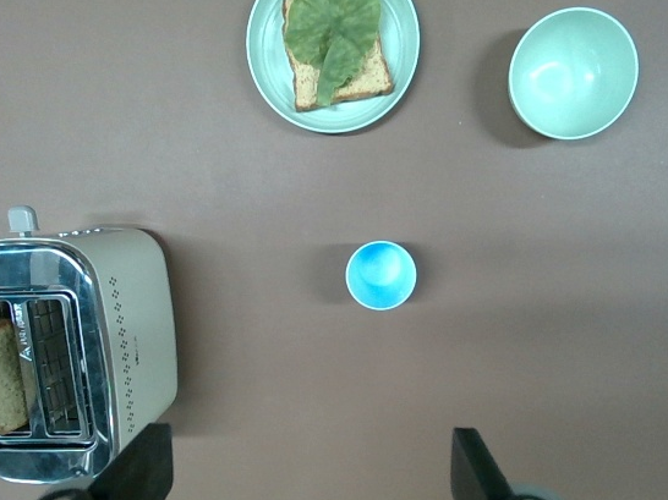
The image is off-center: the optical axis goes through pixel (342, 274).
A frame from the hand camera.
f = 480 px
Operator: In centimeters, what are the coordinates of the toaster in a camera-aligned frame (x right, y down, z forward) whose origin is the gripper's fingertip point?
Robot: [-23.0, -4.4, 27.6]
Operator: Please state where the light-blue cup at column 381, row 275 is relative to the camera as three numbers (x, y, z) in centimeters, using axes x right, y down, z forward.
Robot: [4.9, 0.2, 60.3]
